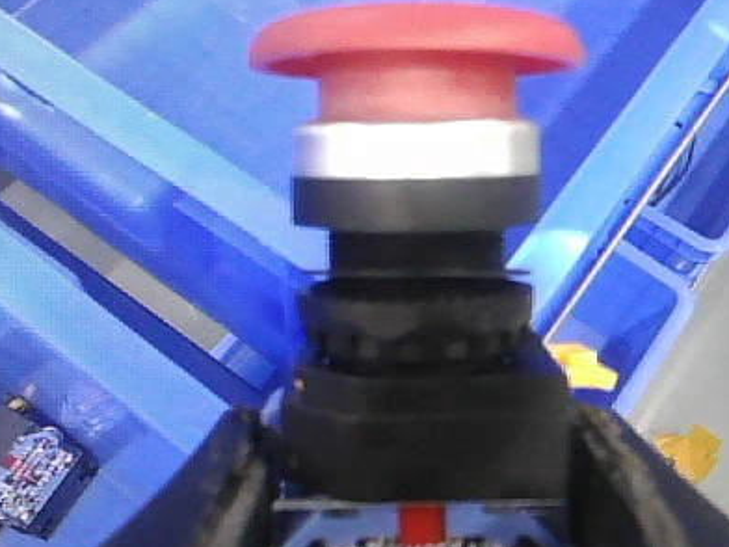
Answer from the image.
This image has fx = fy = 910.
The spot at (235, 118) and the spot at (586, 188): which one is nearer to the camera?
the spot at (586, 188)
distance from camera to the spot at (709, 467)?
48.3in
State how much farther from the camera the spot at (248, 129) is than the spot at (309, 451).
13.8in
How distant is the spot at (248, 129) from the spot at (709, 467)?
39.0in
